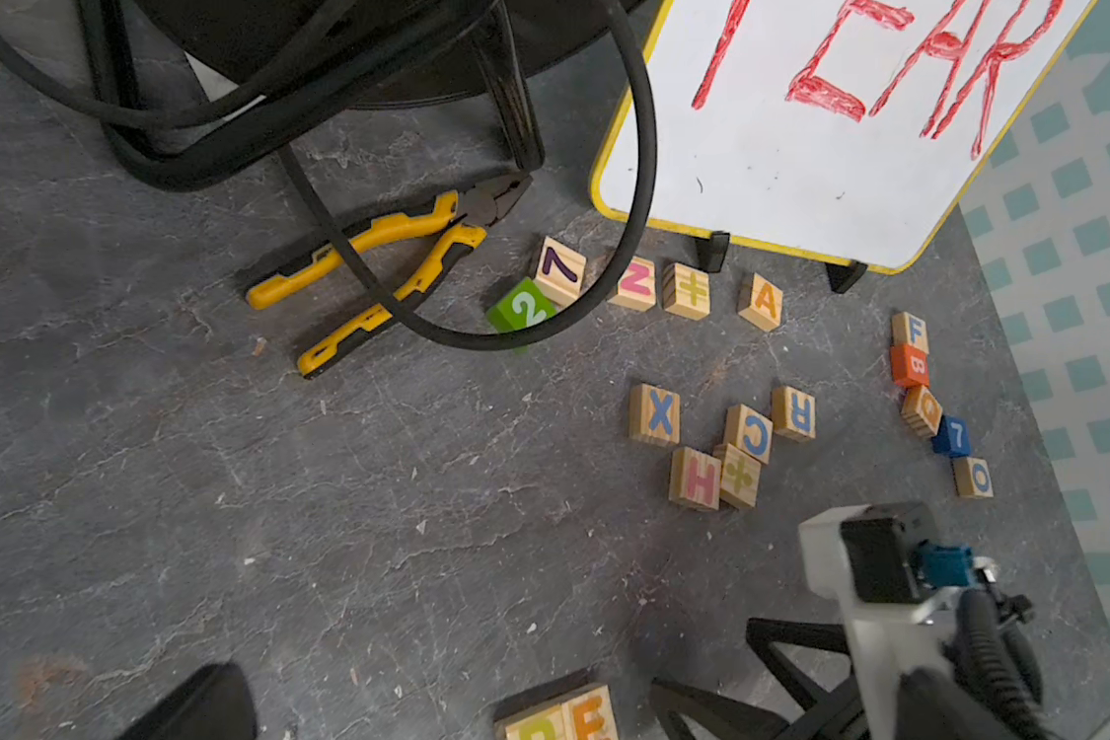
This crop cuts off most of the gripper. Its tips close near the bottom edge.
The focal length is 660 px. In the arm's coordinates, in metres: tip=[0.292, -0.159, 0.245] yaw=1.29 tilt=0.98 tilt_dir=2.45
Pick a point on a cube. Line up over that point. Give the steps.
Cube: at (653, 405)
Spot straight below the gripper: (289, 657)
Error right in the picture: about 0.188 m
Error up in the picture: about 0.127 m
Picture right, in the arm's axes = (cos(yaw), sin(yaw)) = (cos(1.29), sin(1.29)) = (0.277, 0.961)
Picture up, in the arm's axes = (-sin(yaw), cos(yaw)) = (-0.961, 0.277)
Move = error right * picture right + error up * picture up = 0.188 * (0.277, 0.961) + 0.127 * (-0.961, 0.277) = (-0.070, 0.216) m
Target = tip + move = (0.292, -0.159) + (-0.070, 0.216) = (0.222, 0.057) m
Length of the move = sqrt((-0.070)^2 + 0.216^2) = 0.227 m
Lined up before moving (within 0.02 m)? 0.227 >= 0.02, so no
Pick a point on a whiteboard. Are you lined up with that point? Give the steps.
Whiteboard: at (825, 162)
Spot straight below the gripper: (289, 657)
Error right in the picture: about 0.298 m
Error up in the picture: about 0.291 m
Picture right, in the arm's axes = (cos(yaw), sin(yaw)) = (cos(1.29), sin(1.29)) = (0.277, 0.961)
Picture up, in the arm's axes = (-sin(yaw), cos(yaw)) = (-0.961, 0.277)
Move = error right * picture right + error up * picture up = 0.298 * (0.277, 0.961) + 0.291 * (-0.961, 0.277) = (-0.197, 0.367) m
Target = tip + move = (0.292, -0.159) + (-0.197, 0.367) = (0.095, 0.208) m
Length of the move = sqrt((-0.197)^2 + 0.367^2) = 0.417 m
Lined up (within 0.02 m)? 0.417 >= 0.02, so no
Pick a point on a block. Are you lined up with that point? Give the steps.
Block: at (791, 405)
Spot straight below the gripper: (289, 657)
Error right in the picture: about 0.312 m
Error up in the picture: about 0.146 m
Picture right, in the arm's axes = (cos(yaw), sin(yaw)) = (cos(1.29), sin(1.29)) = (0.277, 0.961)
Picture up, in the arm's axes = (-sin(yaw), cos(yaw)) = (-0.961, 0.277)
Move = error right * picture right + error up * picture up = 0.312 * (0.277, 0.961) + 0.146 * (-0.961, 0.277) = (-0.054, 0.340) m
Target = tip + move = (0.292, -0.159) + (-0.054, 0.340) = (0.238, 0.181) m
Length of the move = sqrt((-0.054)^2 + 0.340^2) = 0.344 m
Lined up (within 0.02 m)? 0.344 >= 0.02, so no
